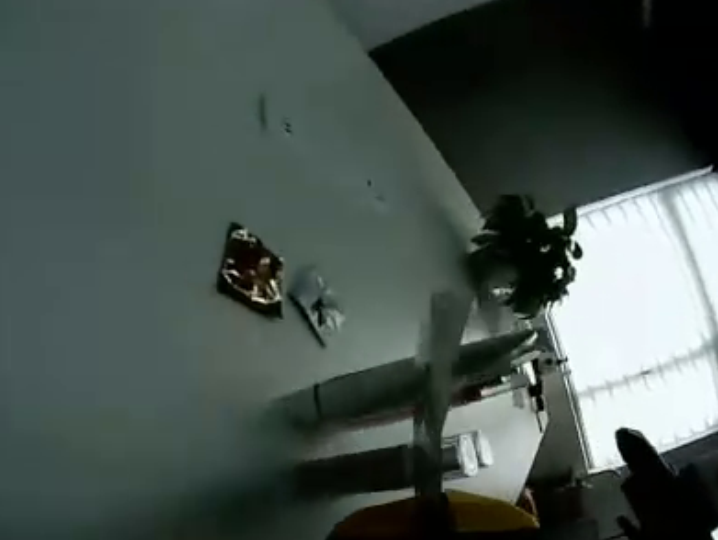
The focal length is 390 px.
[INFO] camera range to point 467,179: 275.2 cm
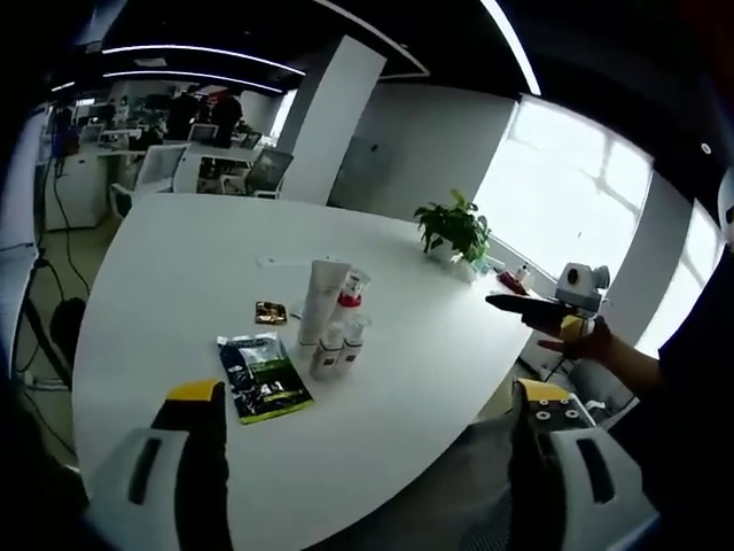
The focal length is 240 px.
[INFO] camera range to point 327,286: 33.7 cm
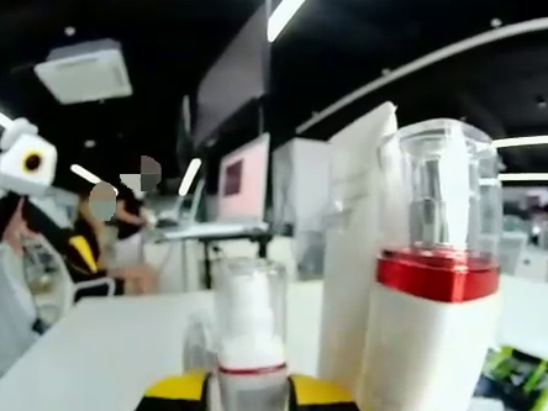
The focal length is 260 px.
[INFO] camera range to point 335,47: 258.9 cm
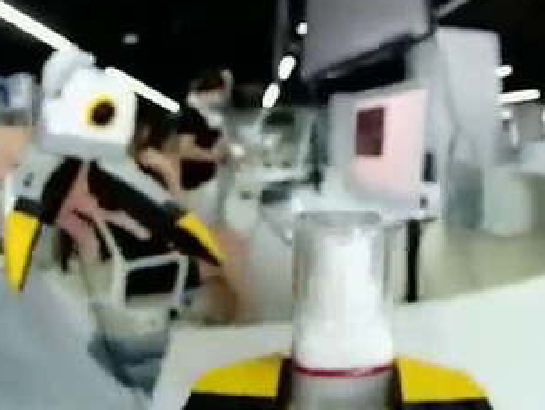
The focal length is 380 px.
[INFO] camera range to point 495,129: 399.2 cm
